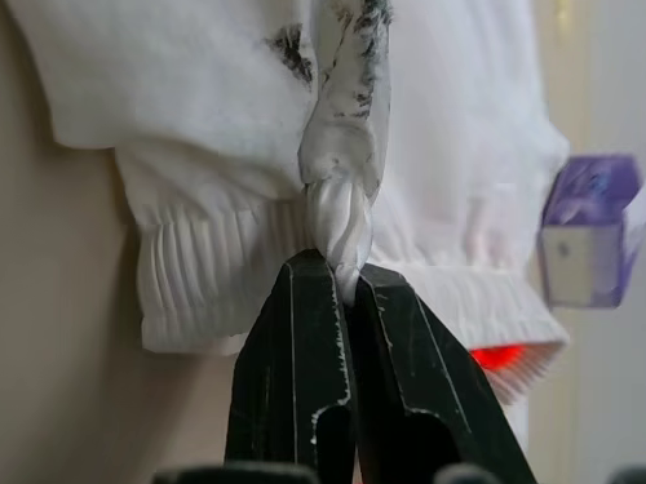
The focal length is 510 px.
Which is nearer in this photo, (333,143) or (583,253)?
(333,143)

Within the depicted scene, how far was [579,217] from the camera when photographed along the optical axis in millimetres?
405

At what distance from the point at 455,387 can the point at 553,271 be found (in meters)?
0.41

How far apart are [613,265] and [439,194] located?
32.0 centimetres

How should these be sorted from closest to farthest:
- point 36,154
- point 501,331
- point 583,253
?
point 36,154
point 501,331
point 583,253

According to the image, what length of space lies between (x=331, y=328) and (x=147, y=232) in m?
0.04

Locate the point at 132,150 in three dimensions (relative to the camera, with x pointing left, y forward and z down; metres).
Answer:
(0.031, 0.082, -0.015)

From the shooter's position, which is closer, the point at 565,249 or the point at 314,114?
the point at 314,114

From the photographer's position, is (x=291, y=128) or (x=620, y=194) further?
(x=620, y=194)

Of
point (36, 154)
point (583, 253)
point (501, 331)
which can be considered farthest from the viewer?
point (583, 253)

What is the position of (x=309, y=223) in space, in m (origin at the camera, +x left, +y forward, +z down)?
(0.002, 0.091, -0.003)

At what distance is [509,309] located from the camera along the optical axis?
166 mm

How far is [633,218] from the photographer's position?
409mm

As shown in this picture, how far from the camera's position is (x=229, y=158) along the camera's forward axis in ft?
0.29

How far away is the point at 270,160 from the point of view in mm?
92

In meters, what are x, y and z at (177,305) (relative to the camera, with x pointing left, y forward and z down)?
(0.027, 0.092, 0.011)

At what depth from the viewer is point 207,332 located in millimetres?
93

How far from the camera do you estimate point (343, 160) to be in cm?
8.9

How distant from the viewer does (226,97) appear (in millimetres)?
86

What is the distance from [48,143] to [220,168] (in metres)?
0.03

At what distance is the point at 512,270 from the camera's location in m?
0.17

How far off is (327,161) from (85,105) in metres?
0.04

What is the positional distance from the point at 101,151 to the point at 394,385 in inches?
2.31
